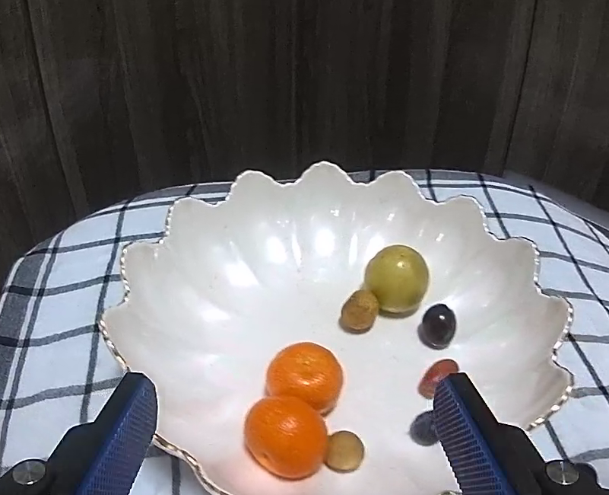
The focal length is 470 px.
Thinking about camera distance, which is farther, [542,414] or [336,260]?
[336,260]

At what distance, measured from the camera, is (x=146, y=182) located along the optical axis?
614 mm

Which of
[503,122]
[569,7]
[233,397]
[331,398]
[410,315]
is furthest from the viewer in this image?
[503,122]

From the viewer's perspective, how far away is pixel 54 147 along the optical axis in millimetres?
475

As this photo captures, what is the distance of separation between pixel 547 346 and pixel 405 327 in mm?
105

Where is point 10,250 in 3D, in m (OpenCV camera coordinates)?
(-0.347, 0.002, 0.475)

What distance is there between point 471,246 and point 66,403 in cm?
30.8

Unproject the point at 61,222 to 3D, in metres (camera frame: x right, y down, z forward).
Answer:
(-0.301, -0.032, 0.524)

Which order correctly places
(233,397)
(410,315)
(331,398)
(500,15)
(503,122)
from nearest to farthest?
1. (331,398)
2. (233,397)
3. (410,315)
4. (500,15)
5. (503,122)

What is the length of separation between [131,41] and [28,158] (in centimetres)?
18.6

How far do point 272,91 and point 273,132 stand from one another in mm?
74

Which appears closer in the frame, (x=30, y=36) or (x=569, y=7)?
(x=30, y=36)

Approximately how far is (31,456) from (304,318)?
0.21 m

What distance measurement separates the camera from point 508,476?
74 mm

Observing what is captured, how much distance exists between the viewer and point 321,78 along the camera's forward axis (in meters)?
0.74

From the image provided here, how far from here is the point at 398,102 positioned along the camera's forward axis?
67.4 centimetres

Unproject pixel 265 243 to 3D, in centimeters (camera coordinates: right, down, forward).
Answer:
(-3.0, -0.3, 36.3)

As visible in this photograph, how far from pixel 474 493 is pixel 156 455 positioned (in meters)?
0.21

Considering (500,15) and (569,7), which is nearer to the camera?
(569,7)

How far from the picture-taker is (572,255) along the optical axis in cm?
39.2

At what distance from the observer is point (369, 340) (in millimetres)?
317

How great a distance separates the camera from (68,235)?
40.4 centimetres

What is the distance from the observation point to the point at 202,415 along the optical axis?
0.26 meters
